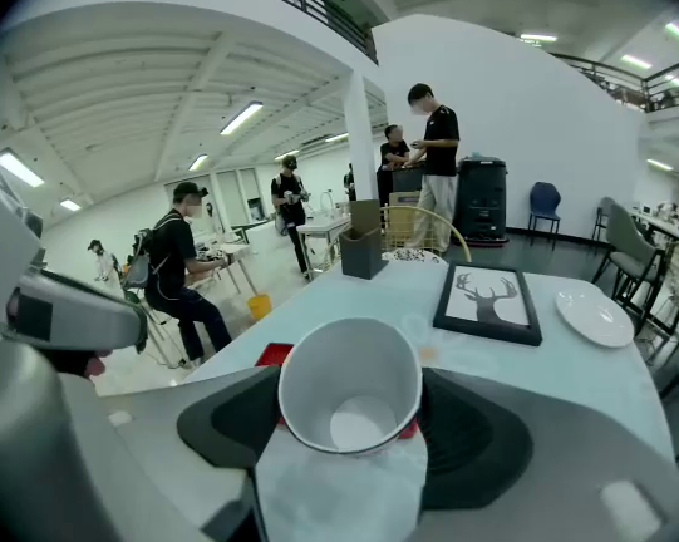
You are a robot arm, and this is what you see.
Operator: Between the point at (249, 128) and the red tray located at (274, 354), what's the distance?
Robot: 499.0 cm
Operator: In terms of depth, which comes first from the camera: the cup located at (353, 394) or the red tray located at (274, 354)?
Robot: The cup
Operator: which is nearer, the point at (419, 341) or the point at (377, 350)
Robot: The point at (377, 350)
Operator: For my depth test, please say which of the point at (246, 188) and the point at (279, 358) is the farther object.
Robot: The point at (246, 188)
